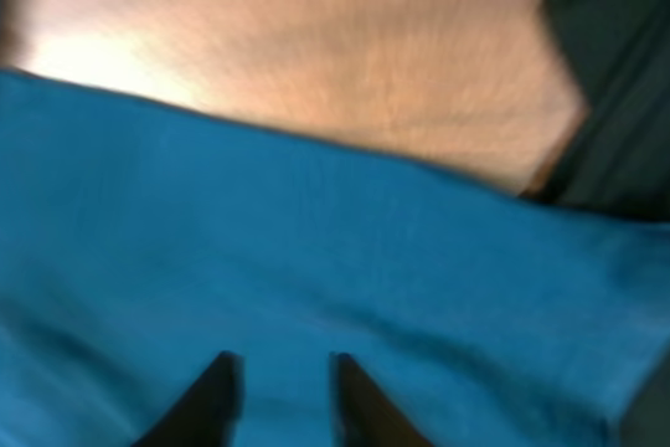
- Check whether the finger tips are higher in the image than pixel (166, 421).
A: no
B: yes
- B
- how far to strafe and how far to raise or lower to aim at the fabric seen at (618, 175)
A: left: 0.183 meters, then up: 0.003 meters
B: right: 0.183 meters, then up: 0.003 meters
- B
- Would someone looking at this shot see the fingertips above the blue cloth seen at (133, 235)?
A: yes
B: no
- B
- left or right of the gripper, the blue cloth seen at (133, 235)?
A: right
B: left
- B
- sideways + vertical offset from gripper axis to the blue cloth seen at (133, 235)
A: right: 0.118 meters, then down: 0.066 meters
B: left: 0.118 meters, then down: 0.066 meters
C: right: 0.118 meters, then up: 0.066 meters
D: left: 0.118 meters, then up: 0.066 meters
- B
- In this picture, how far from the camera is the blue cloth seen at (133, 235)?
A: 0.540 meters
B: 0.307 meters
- B
